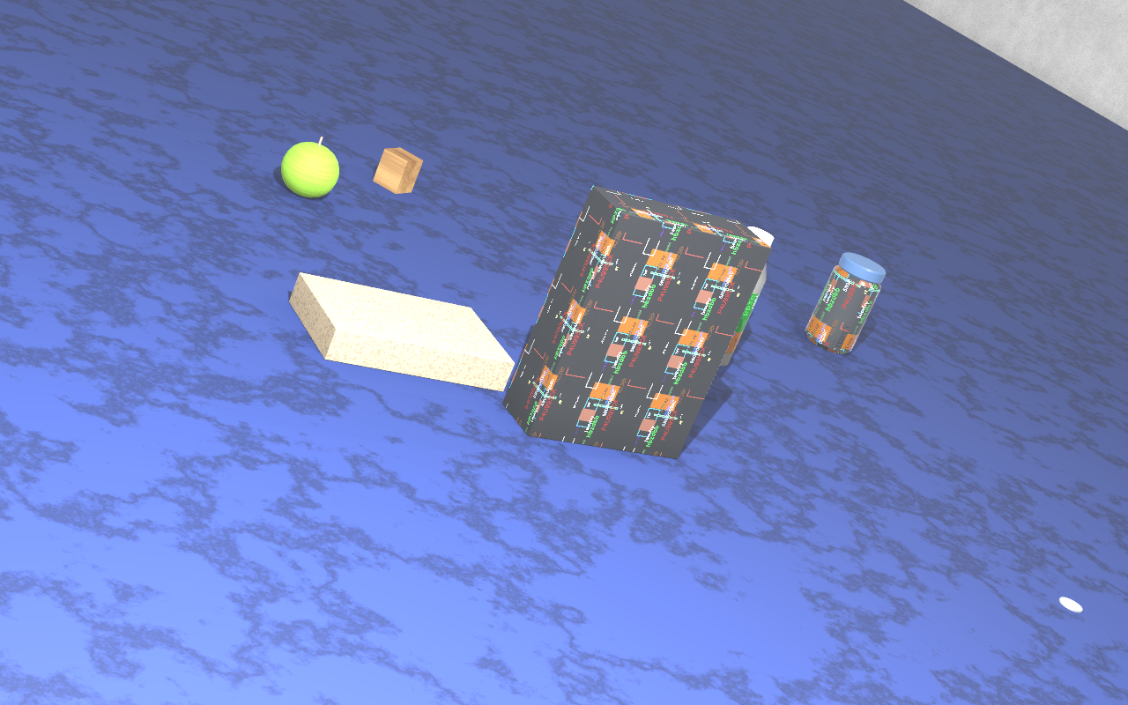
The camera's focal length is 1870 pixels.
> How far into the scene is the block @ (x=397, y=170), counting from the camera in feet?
Approximately 6.9 ft
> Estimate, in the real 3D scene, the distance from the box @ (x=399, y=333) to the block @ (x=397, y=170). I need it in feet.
Approximately 1.7 ft
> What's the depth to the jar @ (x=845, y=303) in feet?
Approximately 7.2 ft
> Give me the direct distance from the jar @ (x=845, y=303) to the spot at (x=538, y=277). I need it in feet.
Approximately 1.3 ft
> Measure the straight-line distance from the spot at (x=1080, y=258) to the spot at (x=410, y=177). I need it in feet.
Approximately 5.4 ft
